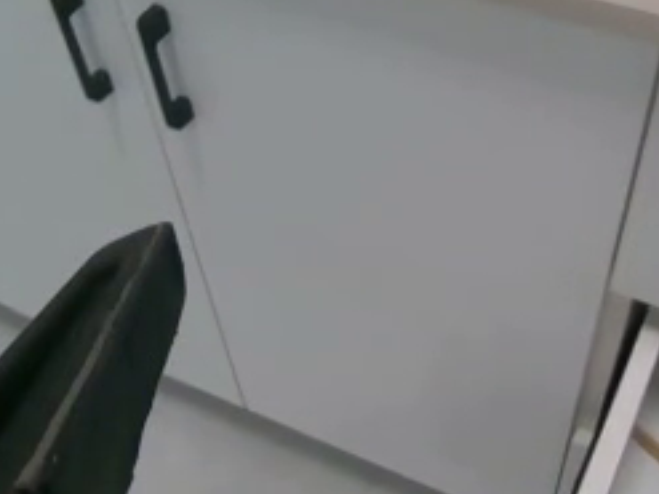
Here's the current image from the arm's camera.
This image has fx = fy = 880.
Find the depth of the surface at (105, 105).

Looks like 27.7 inches.

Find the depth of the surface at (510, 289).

Looks like 23.9 inches.

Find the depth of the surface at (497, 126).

Looks like 20.0 inches.

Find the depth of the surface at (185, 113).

Looks like 25.3 inches.

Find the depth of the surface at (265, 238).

Looks like 28.2 inches.

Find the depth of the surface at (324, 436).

Looks like 36.5 inches.

